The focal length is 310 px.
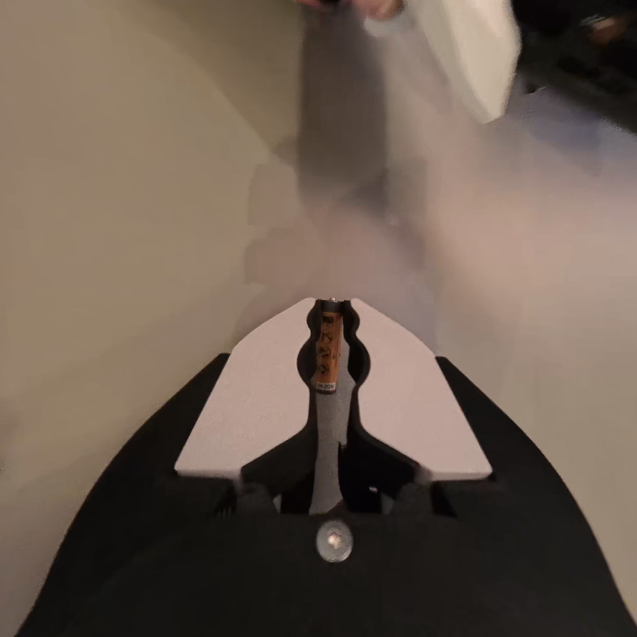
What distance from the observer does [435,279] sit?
172 millimetres

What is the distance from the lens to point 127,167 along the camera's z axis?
165mm

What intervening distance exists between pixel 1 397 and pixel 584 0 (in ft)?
0.87

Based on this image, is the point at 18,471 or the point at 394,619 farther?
the point at 18,471

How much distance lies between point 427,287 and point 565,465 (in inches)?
5.02

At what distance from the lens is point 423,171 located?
6.95 inches

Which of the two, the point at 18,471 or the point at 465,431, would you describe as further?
the point at 18,471

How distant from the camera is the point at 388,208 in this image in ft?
0.57

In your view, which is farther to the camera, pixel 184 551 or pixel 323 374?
pixel 323 374

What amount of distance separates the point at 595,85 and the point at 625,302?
0.14 metres

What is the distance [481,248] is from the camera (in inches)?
6.89

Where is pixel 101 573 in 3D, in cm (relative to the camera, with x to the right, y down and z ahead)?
(-3.4, 4.0, 5.0)

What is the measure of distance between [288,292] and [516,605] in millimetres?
142

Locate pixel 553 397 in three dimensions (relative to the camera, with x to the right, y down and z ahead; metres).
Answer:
(0.135, 0.045, 0.170)

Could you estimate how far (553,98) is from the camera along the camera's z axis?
0.19 metres

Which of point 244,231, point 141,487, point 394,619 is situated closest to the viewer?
point 394,619

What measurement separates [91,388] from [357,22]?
0.802 feet

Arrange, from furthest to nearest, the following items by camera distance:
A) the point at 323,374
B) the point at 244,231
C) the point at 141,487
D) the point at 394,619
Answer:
the point at 244,231 → the point at 323,374 → the point at 141,487 → the point at 394,619

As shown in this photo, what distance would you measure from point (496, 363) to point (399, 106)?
6.19 inches

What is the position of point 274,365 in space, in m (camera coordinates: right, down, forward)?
(-0.012, 0.014, 0.091)

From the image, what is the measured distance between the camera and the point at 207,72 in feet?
0.57

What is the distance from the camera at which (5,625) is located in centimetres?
14.2

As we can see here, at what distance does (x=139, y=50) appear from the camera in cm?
17.1
